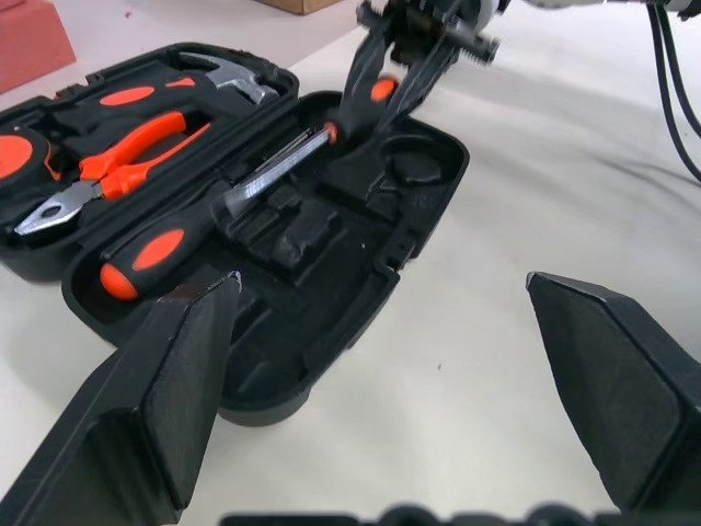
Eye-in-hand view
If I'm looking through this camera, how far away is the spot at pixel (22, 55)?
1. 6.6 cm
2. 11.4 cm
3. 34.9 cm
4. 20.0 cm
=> 3
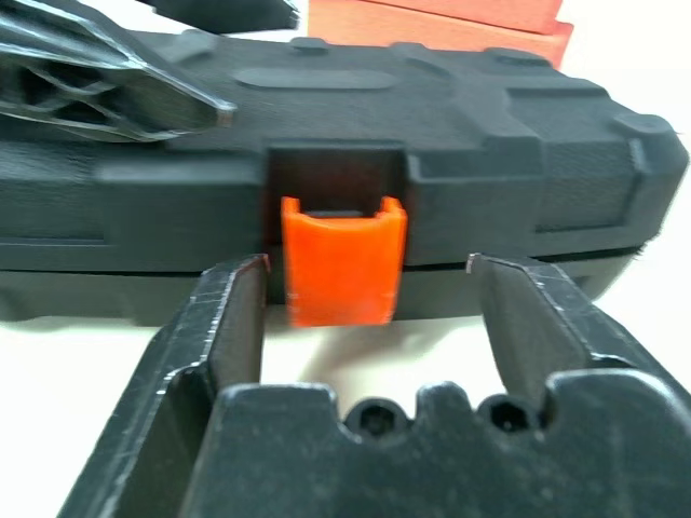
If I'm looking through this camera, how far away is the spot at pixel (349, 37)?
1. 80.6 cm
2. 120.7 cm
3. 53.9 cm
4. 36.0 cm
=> 4
